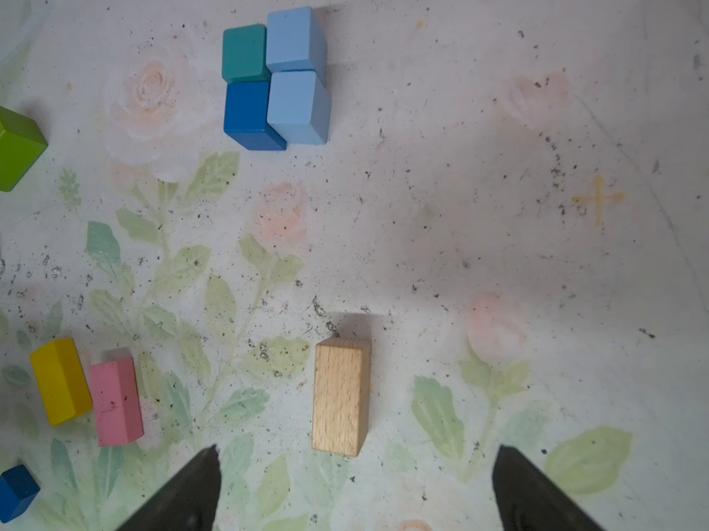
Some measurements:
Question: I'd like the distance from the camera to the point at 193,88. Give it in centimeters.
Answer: 25.3

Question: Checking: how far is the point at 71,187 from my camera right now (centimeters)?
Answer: 27.9

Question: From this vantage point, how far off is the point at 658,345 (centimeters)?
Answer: 16.9

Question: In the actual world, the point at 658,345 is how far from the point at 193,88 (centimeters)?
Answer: 34.7

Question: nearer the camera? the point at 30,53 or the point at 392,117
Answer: point at 392,117

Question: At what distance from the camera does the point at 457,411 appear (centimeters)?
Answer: 19.3

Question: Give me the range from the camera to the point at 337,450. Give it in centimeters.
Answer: 18.1

